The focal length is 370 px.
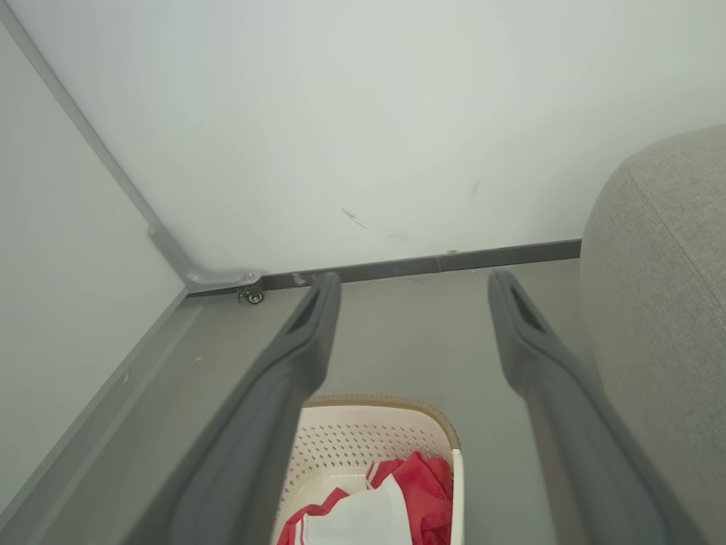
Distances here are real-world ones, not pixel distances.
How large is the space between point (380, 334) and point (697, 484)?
2.030 ft

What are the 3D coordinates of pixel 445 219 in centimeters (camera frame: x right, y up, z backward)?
(17.5, 11.3, -79.1)

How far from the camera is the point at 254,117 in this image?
75.9 centimetres

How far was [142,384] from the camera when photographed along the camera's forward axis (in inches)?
34.63

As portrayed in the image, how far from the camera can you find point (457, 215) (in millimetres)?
779

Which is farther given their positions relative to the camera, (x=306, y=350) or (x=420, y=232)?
(x=420, y=232)

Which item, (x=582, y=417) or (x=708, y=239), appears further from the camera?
(x=708, y=239)

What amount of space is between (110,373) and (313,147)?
631 mm

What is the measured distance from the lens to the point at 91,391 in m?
0.765

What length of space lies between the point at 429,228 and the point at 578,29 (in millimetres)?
417

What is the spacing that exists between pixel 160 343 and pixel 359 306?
1.634 feet

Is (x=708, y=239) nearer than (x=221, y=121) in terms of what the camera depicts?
Yes

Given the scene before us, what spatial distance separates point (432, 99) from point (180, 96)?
48.5 cm

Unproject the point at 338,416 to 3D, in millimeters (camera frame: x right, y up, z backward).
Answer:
(-35, -206, -527)

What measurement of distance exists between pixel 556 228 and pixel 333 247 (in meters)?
0.496

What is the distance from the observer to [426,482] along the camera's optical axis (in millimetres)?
420

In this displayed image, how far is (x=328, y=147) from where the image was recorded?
757mm

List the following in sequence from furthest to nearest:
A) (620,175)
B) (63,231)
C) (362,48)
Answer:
(63,231)
(362,48)
(620,175)

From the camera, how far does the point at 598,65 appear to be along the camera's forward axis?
554mm

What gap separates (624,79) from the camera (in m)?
0.554

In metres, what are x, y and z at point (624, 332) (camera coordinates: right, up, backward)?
(0.240, -0.054, -0.319)

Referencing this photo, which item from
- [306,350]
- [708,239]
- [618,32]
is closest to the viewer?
[306,350]

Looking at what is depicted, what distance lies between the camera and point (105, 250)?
853mm
